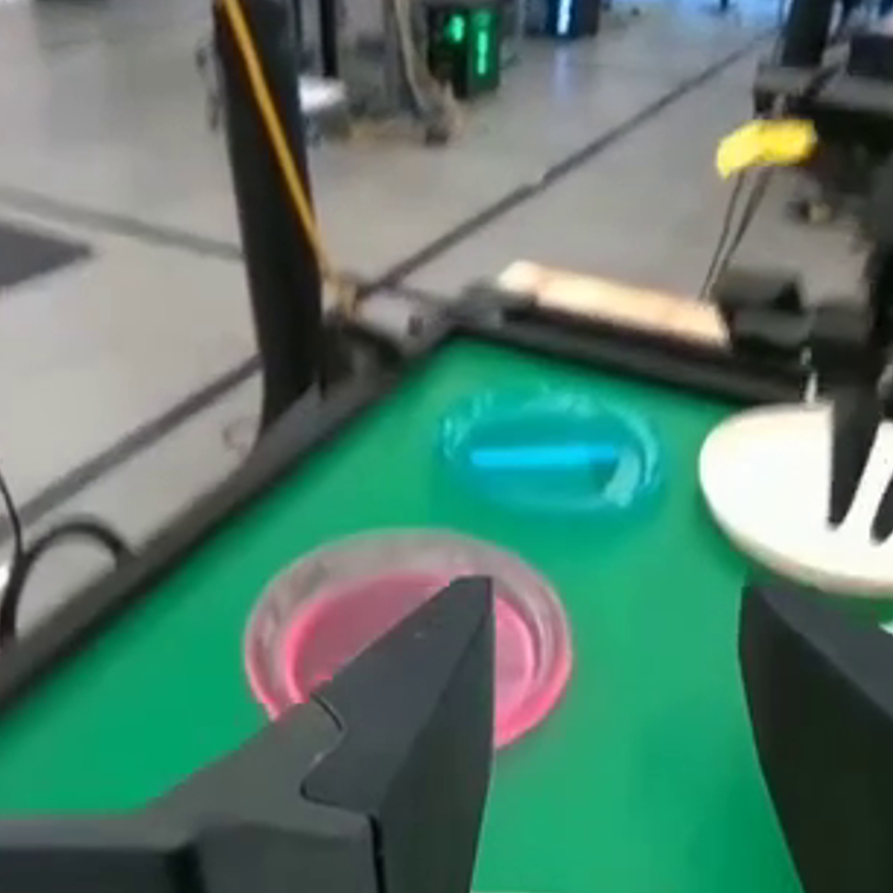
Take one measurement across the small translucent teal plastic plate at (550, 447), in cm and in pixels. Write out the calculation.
True size ≈ 14.6 cm
Opposite edges: (442, 452), (660, 452)
Size in pixels = 660 - 442 = 218 px
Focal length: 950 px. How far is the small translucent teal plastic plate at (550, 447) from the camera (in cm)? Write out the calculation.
Depth = focal length × true size / size in pixels = 950 × 14.6 / 218 = 63.6 cm
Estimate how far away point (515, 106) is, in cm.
495.5
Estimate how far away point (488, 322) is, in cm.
77.5
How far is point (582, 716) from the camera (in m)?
0.445
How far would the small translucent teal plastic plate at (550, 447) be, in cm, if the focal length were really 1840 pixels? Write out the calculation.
Depth = focal length × true size / size in pixels = 1840 × 14.6 / 218 = 123.2 cm
